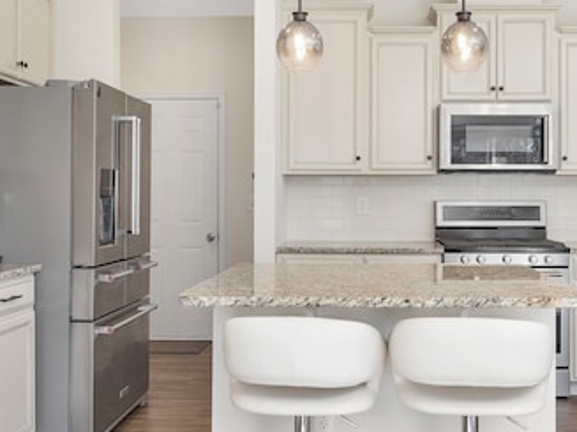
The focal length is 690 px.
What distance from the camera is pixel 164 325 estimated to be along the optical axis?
575 centimetres

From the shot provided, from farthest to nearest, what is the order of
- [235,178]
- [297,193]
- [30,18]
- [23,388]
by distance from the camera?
[235,178] → [297,193] → [30,18] → [23,388]

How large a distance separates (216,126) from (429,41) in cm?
205

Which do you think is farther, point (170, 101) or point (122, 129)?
point (170, 101)

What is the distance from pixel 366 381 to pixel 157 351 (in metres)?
3.64

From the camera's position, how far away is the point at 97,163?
3.35 m

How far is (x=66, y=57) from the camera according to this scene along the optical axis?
164 inches

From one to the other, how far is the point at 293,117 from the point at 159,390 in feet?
6.21

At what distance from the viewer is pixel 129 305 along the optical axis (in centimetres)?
376

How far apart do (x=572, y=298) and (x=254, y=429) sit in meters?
1.22

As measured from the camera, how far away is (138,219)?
3.83 meters

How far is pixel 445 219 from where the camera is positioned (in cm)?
452

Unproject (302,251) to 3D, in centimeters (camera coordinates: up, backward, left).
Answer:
(-21, -412, -9)

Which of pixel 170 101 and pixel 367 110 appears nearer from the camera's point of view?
pixel 367 110

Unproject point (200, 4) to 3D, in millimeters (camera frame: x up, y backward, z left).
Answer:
(1622, -5330, 665)

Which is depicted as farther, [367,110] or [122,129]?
[367,110]

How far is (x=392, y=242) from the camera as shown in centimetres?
452

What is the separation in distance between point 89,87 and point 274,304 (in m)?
1.72

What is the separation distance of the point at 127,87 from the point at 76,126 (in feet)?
8.40

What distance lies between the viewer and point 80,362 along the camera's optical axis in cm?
335

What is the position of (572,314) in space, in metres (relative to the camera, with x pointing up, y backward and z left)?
(-0.59, -3.98, -1.69)

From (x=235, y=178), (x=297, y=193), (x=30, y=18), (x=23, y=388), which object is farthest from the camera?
(x=235, y=178)

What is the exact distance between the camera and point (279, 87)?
419 centimetres
